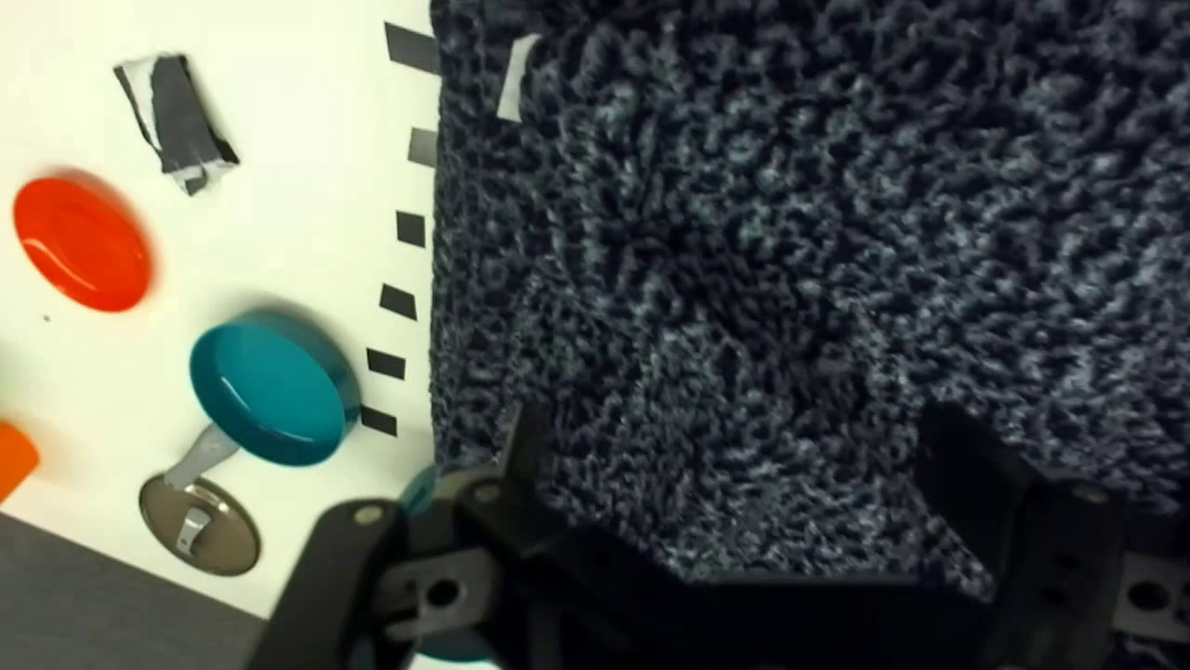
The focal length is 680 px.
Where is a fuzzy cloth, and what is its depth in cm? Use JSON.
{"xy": [820, 217], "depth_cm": 23.1}
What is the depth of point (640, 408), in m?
0.274
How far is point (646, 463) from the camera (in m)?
0.285
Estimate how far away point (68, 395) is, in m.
0.552
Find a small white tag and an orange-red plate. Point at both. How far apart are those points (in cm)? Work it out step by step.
Small white tag: at (509, 94), depth ≈ 23.3 cm
Orange-red plate: at (76, 229), depth ≈ 45.1 cm
Difference in the image plane ≈ 31.4 cm
Depth difference = 45.1 - 23.3 = 21.8 cm
Distance = sqrt(difference in the image plane^2 + depth difference^2) = sqrt(31.4^2 + 21.8^2) = 38.2 cm
